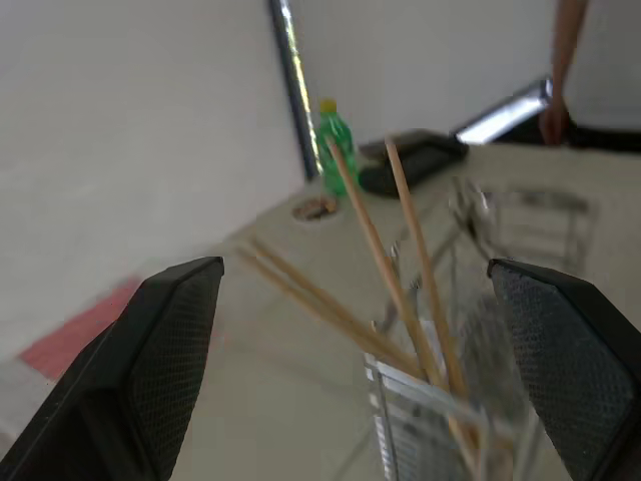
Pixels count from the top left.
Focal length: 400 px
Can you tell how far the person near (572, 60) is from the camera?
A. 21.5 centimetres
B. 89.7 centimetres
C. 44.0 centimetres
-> B
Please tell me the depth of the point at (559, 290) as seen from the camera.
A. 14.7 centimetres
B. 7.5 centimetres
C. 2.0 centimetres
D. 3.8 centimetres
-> B
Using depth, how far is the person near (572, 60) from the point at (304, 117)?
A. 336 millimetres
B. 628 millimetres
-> B
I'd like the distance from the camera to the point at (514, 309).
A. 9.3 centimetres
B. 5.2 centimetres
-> A
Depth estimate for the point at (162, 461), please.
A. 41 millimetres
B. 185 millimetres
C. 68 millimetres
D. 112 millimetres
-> C
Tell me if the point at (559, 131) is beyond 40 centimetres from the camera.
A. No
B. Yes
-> B
